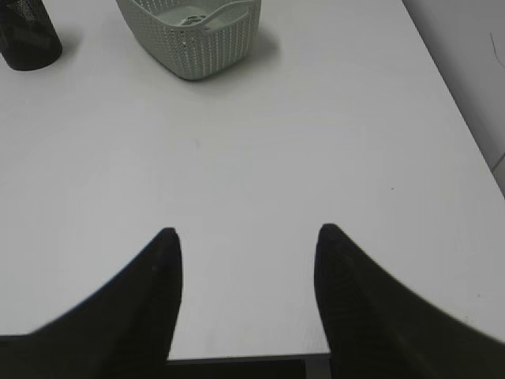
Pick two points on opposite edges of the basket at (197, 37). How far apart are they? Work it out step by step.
Physical span ≈ 16.2 cm
Opposite edges: (137, 39), (253, 39)
Span in pixels = 253 − 137 = 116 px
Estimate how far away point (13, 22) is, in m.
0.49
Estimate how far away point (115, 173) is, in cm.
43.2
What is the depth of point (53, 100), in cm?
50.4
